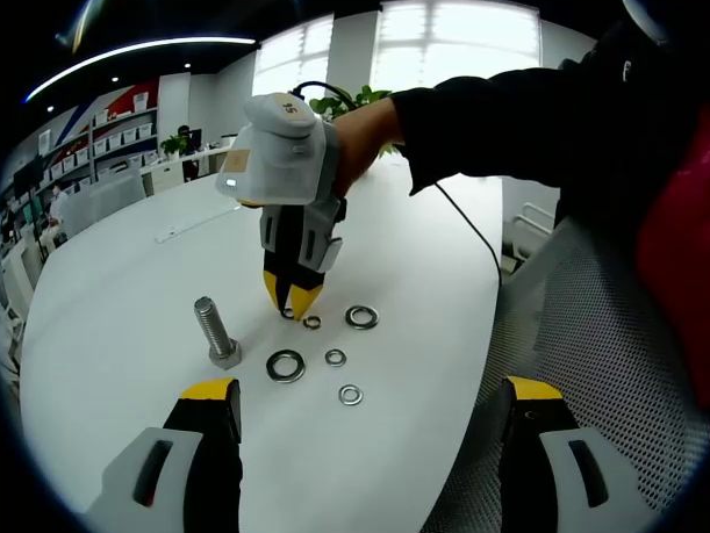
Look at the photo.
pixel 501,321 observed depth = 0.27 m
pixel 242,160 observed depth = 0.13 m
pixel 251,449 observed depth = 0.13 m
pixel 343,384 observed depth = 0.19 m
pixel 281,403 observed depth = 0.17 m
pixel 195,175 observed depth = 2.88 m
